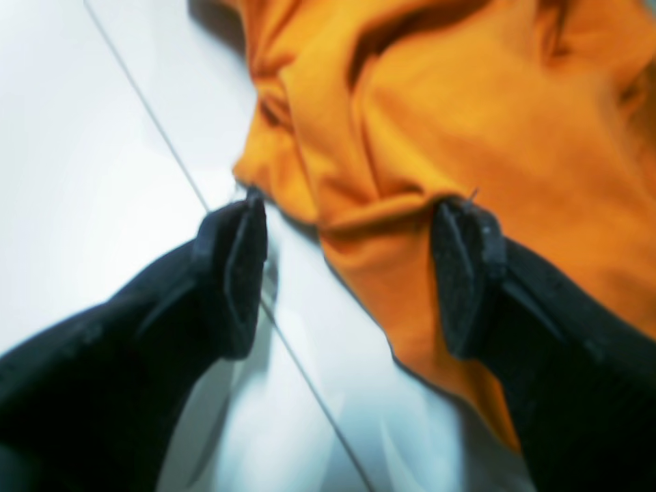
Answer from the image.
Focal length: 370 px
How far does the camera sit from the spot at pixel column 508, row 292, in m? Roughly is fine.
The spot at pixel column 508, row 292 sits about 0.07 m away.
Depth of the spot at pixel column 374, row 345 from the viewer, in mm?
Roughly 142 mm.
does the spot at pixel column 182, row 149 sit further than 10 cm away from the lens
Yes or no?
Yes
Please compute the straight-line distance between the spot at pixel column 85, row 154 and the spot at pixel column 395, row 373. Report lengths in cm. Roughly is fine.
About 14 cm apart.
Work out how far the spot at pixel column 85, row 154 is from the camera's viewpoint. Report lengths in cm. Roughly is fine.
Depth: 15 cm.
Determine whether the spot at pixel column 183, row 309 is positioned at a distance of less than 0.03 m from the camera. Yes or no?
No
